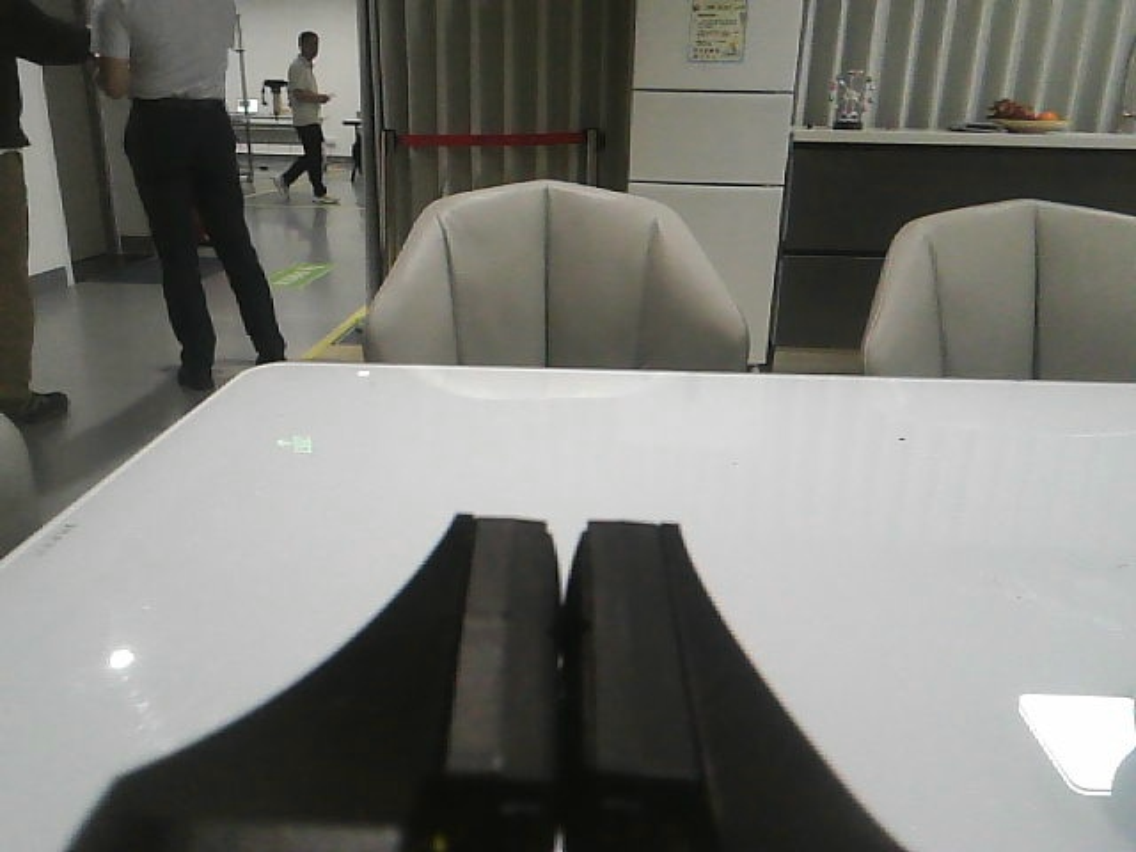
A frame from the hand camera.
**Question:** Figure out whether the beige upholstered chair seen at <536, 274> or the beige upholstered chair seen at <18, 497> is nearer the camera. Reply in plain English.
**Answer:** The beige upholstered chair seen at <18, 497> is closer to the camera.

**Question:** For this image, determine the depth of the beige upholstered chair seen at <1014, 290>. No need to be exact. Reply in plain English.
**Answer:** It's about 107 cm away.

